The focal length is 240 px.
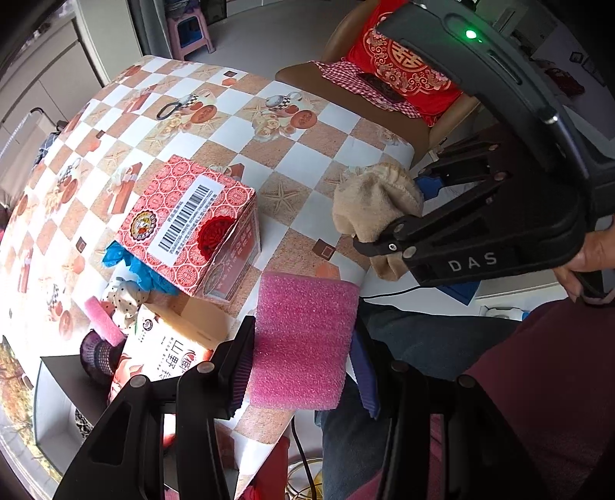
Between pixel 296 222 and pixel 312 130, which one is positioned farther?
pixel 312 130

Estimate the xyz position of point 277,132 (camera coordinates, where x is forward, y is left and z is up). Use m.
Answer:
(0.333, 0.038, 0.206)

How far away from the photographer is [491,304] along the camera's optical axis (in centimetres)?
88.1

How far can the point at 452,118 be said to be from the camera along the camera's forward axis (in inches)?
18.42

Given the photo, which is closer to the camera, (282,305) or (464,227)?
(464,227)

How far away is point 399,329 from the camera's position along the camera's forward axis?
341 mm

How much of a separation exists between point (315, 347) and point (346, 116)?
400mm

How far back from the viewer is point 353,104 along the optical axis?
1.695 feet

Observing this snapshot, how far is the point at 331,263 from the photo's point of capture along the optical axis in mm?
290

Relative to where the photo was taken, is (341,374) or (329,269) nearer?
(341,374)

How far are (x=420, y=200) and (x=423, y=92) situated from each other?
2.100ft

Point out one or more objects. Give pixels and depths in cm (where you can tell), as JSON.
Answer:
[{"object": "red patterned box", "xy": [192, 227], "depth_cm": 13.3}, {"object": "open white carton", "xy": [169, 354], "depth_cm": 18.7}, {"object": "pink foam block", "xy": [303, 342], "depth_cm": 10.2}, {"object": "red cushion", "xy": [403, 65]}, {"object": "pink roll", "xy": [103, 321], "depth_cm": 18.5}]

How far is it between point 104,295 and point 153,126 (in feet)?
0.995

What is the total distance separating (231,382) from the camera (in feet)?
0.235

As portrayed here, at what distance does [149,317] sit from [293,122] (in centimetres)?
34.8

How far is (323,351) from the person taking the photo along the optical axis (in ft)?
0.336

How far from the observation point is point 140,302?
0.734 feet

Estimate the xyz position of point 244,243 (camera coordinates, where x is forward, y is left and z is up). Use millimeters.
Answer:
(181, 45, 15)
